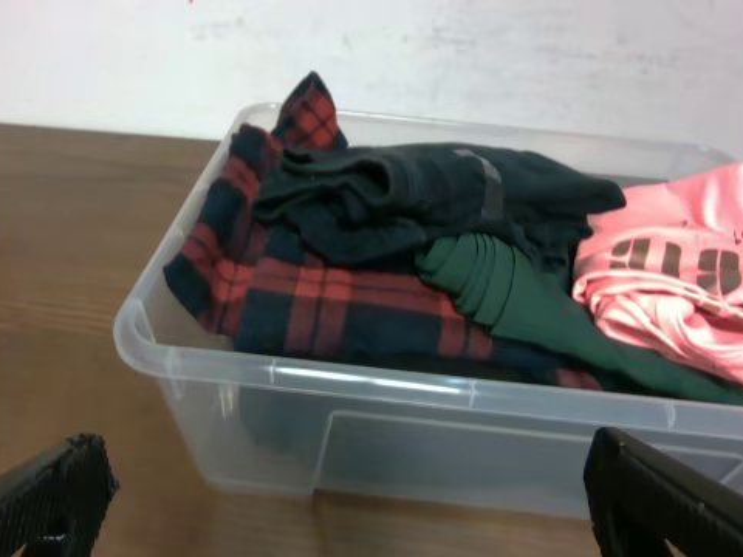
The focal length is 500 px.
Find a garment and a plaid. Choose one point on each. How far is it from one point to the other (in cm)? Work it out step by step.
Garment: at (372, 200), depth ≈ 25.1 cm
Plaid: at (299, 308), depth ≈ 25.8 cm
Offset in the image plane ≈ 6.6 cm
Depth offset = 25.8 - 25.1 = 0.7 cm
Distance = √(offset in the image plane² + depth offset²) = √(6.6² + 0.7²) = 6.6 cm
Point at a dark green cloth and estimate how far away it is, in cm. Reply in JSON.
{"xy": [510, 296], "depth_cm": 25.9}
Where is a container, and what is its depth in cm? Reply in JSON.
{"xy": [299, 426], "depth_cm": 24.4}
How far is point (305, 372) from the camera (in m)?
0.205
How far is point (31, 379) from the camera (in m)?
0.352
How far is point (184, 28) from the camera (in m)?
0.575
